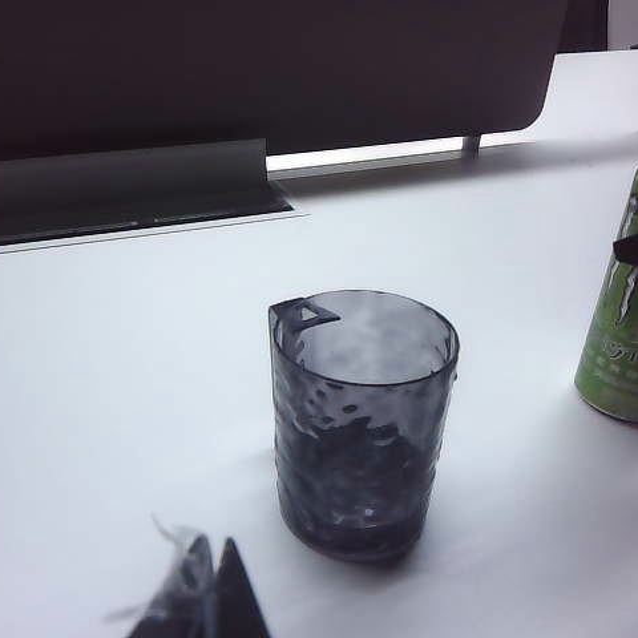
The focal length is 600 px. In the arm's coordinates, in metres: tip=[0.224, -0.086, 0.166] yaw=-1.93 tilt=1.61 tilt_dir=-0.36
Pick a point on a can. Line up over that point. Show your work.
Can: pixel (629, 375)
Where the gripper would land: below the picture
Error right in the picture: about 0.199 m
Error up in the picture: about 0.218 m
Picture right, in the arm's axes = (cos(yaw), sin(yaw)) = (cos(-1.93), sin(-1.93)) = (-0.352, -0.936)
Picture up, in the arm's axes = (-sin(yaw), cos(yaw)) = (0.936, -0.352)
Move = error right * picture right + error up * picture up = 0.199 * (-0.352, -0.936) + 0.218 * (0.936, -0.352) = (0.134, -0.263) m
New position = tip + move = (0.224, -0.086) + (0.134, -0.263) = (0.358, -0.349) m
Distance to move = sqrt(0.134^2 + (-0.263)^2) = 0.295 m
Lined up to begin with (within 0.02 m)? 0.295 >= 0.02, so no
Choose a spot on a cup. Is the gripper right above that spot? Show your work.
Cup: pixel (363, 359)
Where the gripper would land: below the picture
Error right in the picture: about 0.050 m
Error up in the picture: about 0.189 m
Picture right, in the arm's axes = (cos(yaw), sin(yaw)) = (cos(-1.93), sin(-1.93)) = (-0.352, -0.936)
Picture up, in the arm's axes = (-sin(yaw), cos(yaw)) = (0.936, -0.352)
Move = error right * picture right + error up * picture up = 0.050 * (-0.352, -0.936) + 0.189 * (0.936, -0.352) = (0.159, -0.113) m
New position = tip + move = (0.224, -0.086) + (0.159, -0.113) = (0.383, -0.199) m
Distance to move = sqrt(0.159^2 + (-0.113)^2) = 0.195 m
Lined up (within 0.02 m)? 0.195 >= 0.02, so no
